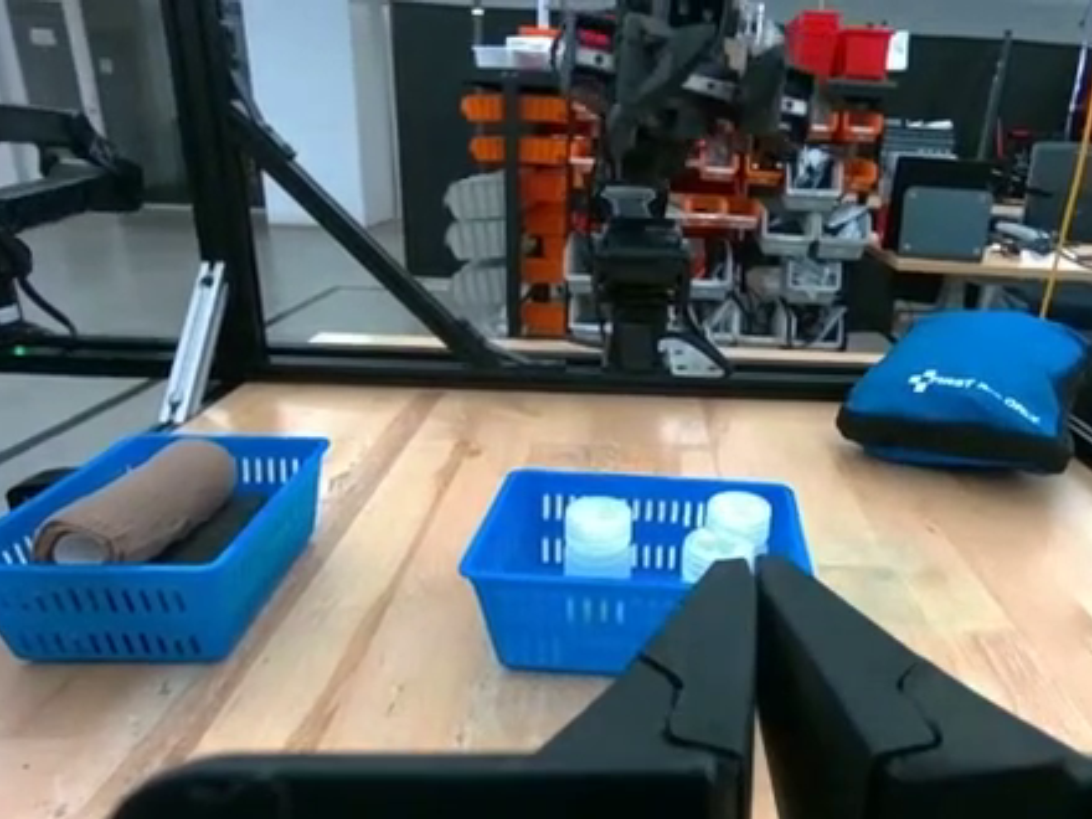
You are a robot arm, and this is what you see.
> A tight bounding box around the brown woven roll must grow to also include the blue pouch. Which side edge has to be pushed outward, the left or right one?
right
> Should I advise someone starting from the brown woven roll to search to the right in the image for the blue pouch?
yes
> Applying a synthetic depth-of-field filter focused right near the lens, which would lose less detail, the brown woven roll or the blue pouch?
the brown woven roll
